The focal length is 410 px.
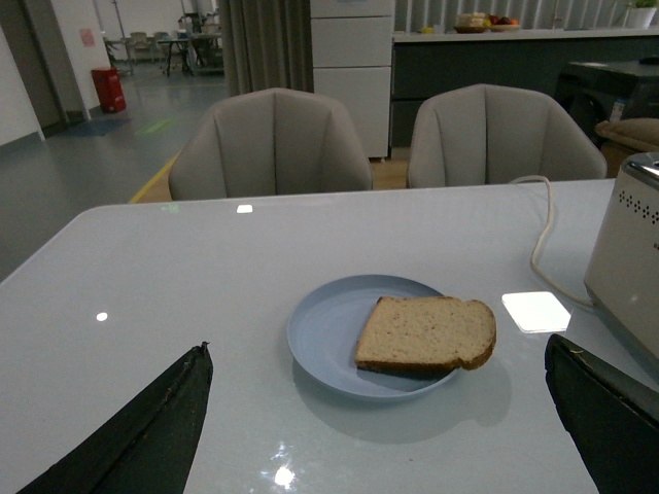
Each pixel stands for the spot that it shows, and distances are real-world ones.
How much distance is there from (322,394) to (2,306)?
0.468m

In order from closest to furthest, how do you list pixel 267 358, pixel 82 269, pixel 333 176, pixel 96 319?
pixel 267 358, pixel 96 319, pixel 82 269, pixel 333 176

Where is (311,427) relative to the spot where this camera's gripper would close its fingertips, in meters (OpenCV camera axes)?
(-0.026, 0.138, 0.272)

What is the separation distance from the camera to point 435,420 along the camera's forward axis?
1.231 ft

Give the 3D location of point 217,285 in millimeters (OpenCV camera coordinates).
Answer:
(-158, 46, 578)

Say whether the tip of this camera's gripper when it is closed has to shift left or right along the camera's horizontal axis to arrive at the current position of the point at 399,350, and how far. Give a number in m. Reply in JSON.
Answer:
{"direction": "right", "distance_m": 0.060}

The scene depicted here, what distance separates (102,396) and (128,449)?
415 mm

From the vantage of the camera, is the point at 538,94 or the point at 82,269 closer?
the point at 82,269

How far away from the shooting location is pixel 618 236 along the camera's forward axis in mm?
444

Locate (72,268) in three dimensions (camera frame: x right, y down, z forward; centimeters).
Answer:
(-40.1, 2.3, 63.6)

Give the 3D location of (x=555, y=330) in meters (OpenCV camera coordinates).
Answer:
(0.261, 0.090, 0.473)

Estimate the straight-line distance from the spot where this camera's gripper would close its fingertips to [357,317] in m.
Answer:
0.400

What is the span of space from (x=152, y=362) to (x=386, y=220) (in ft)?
1.481

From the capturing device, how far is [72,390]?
0.423 meters

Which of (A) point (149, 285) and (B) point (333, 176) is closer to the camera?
(A) point (149, 285)

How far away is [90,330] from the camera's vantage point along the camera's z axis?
1.651 ft

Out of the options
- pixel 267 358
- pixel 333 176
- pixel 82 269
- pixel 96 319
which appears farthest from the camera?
pixel 333 176

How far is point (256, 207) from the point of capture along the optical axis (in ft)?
2.659

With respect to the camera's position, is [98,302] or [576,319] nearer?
[576,319]

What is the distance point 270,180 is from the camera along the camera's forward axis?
3.397 feet

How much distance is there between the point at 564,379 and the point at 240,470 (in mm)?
319

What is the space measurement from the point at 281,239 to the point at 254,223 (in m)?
0.084

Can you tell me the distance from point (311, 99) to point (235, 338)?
70.9cm

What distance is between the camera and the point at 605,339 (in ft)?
1.499

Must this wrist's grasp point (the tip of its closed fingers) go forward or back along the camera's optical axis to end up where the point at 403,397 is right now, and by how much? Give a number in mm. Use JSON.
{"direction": "forward", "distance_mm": 274}

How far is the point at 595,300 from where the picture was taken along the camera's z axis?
19.35 inches

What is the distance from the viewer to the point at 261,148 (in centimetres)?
101.4
